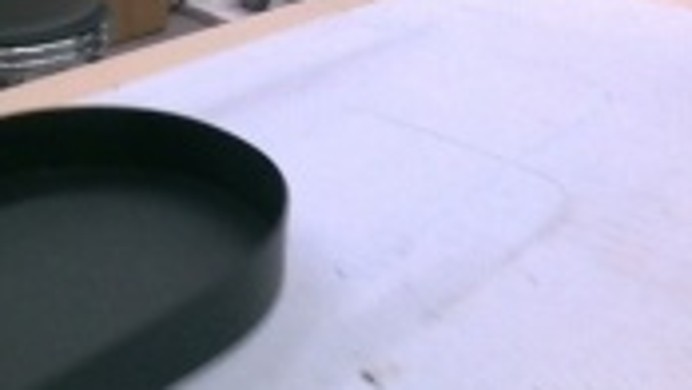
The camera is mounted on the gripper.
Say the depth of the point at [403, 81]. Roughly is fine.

I'd estimate 50 cm.

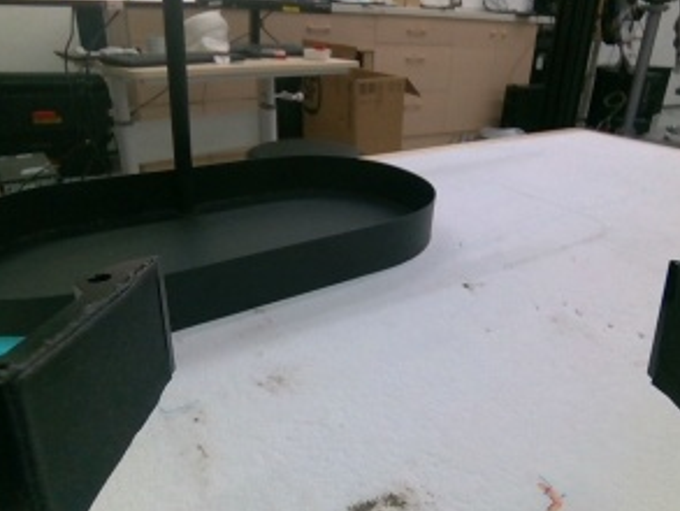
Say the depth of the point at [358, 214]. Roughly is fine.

I'd estimate 38 cm.

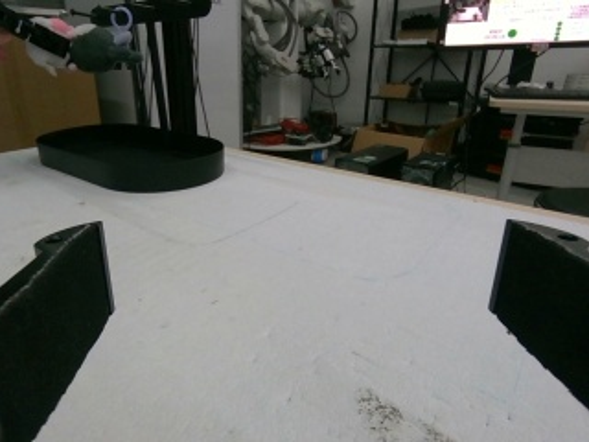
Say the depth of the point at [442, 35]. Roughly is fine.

I'd estimate 156 cm.

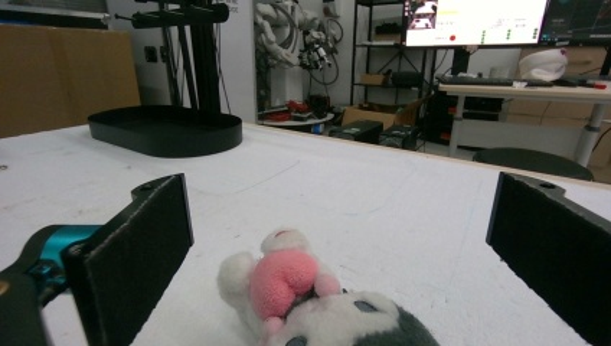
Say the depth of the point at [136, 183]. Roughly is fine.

I'd estimate 34 cm.

